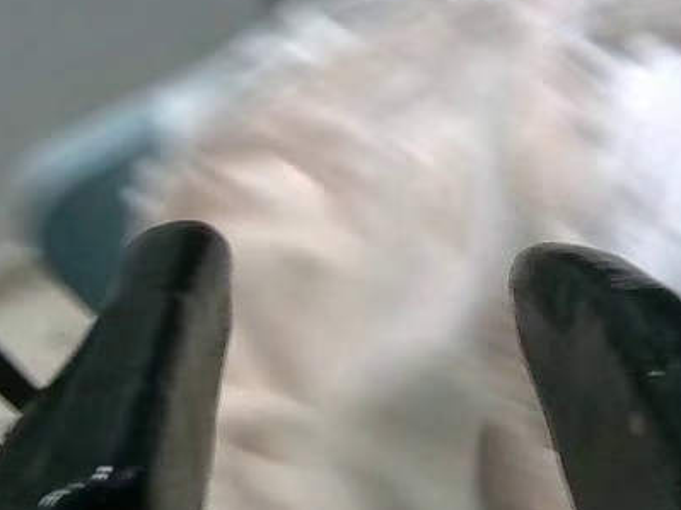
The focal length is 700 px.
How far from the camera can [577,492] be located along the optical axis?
0.277 feet

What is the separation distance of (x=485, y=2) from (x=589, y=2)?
0.039 metres

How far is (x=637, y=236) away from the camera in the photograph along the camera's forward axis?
135mm

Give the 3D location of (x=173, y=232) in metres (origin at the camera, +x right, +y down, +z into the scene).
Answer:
(-0.024, -0.003, 0.098)

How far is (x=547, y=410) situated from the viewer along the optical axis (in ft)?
0.310

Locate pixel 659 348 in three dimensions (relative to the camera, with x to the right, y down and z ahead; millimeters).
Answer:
(32, 9, 70)

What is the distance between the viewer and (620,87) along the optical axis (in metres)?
0.176

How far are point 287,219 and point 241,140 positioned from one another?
2.11 inches

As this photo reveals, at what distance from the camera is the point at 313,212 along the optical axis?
0.191 metres

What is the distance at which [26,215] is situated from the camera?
33.0 cm

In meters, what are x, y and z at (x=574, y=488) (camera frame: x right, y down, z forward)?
(0.029, 0.029, 0.086)

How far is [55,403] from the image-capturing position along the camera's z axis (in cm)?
6.3

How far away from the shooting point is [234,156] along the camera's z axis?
0.233 meters

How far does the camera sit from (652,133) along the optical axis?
160 millimetres
